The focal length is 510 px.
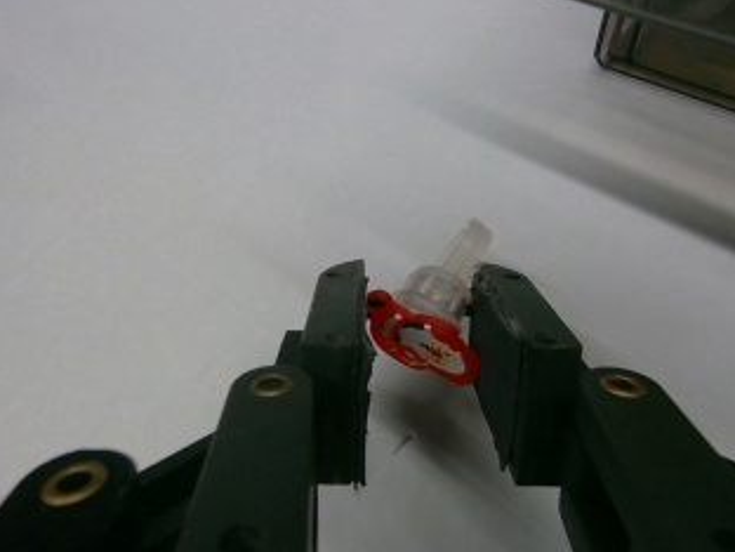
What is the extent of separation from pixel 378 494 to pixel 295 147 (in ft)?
0.358

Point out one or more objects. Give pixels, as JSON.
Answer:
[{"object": "small clear plastic plug", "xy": [439, 293]}]

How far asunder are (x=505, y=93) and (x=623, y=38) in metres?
0.038

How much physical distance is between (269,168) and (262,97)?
35 millimetres

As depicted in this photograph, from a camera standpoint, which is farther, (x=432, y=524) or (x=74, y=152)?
(x=74, y=152)

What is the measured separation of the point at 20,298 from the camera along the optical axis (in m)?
0.153

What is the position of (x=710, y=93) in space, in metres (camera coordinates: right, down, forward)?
(0.102, -0.054, 0.149)

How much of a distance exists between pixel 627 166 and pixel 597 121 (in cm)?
1.9

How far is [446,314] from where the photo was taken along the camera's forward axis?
89mm

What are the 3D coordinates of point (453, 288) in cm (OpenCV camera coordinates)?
(1.6, 0.2, 9.3)

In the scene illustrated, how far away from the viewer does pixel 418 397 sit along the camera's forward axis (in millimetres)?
120

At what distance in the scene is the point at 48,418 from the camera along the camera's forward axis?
13.1 centimetres

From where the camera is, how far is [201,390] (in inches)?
5.08

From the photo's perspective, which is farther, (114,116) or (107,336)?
(114,116)

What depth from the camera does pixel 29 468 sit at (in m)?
0.125

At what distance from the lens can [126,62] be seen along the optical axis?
208 millimetres

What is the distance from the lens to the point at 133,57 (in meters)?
0.209

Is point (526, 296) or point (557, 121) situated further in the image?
point (557, 121)
